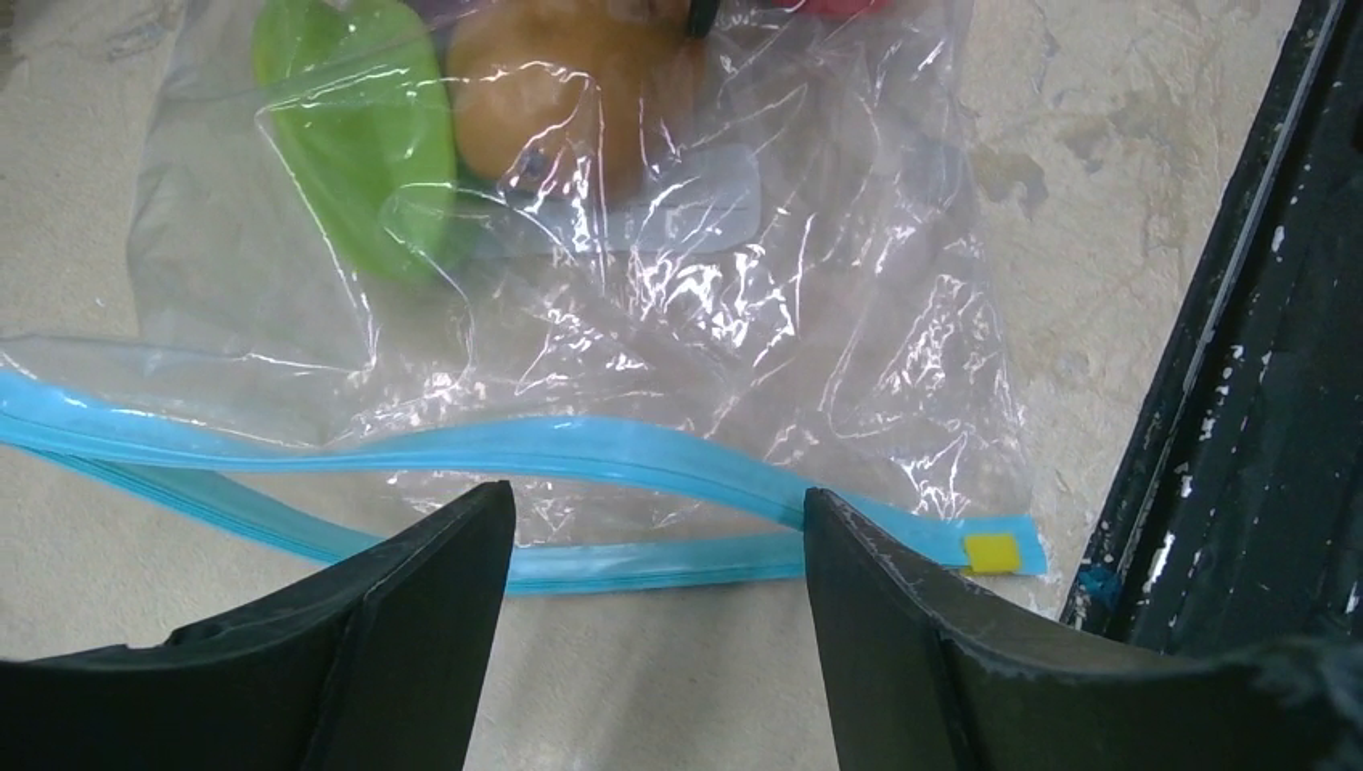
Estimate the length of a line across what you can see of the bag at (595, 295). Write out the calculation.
Actual span ≈ 26.7 cm
Endpoints: (134, 295), (987, 295)
Span in the image = 987 - 134 = 853 px
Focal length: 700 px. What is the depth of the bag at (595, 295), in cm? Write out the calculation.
Depth = focal length * actual span / span in the image = 700 * 26.7 / 853 = 21.9 cm
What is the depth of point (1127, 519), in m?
0.194
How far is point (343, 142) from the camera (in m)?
0.188
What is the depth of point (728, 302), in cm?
21.3
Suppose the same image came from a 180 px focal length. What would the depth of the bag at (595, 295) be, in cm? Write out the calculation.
Depth = focal length * actual span / span in the image = 180 * 26.7 / 853 = 5.6 cm
